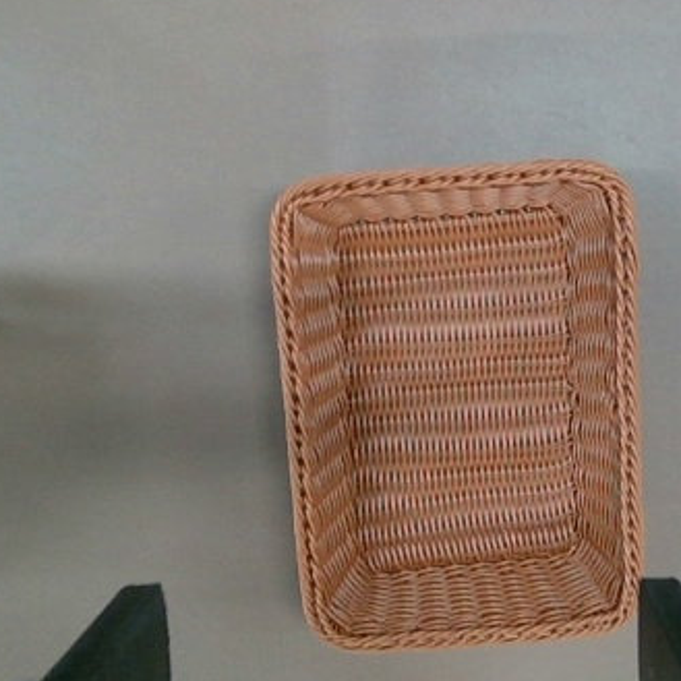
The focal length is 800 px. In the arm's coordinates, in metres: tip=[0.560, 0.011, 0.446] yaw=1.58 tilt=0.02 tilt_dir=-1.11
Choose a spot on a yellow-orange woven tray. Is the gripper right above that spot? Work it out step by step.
Yellow-orange woven tray: at (458, 301)
Where the gripper would land: (445, 311)
Offset right in the picture ~ 0.010 m
Offset up in the picture ~ 0.007 m
Picture right, in the arm's axes = (cos(yaw), sin(yaw)) = (cos(1.58), sin(1.58)) = (-0.009, 1.000)
Picture up, in the arm's axes = (-sin(yaw), cos(yaw)) = (-1.000, -0.009)
Move = offset right * picture right + offset up * picture up = 0.010 * (-0.009, 1.000) + 0.007 * (-1.000, -0.009) = (-0.007, 0.010) m
New position = tip + move = (0.560, 0.011) + (-0.007, 0.010) = (0.553, 0.021) m
Length of the move = sqrt((-0.007)**2 + 0.010**2) = 0.012 m
Lined up (within 0.02 m)? 0.012 < 0.02, so yes
